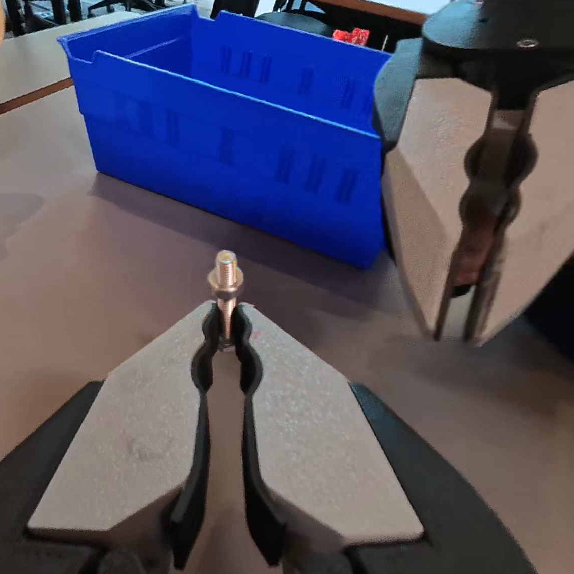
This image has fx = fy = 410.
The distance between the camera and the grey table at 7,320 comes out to 227 millimeters.
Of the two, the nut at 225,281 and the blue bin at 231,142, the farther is the blue bin.
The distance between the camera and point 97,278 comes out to 272 millimeters.
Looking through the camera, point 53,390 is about 200 millimeters away.
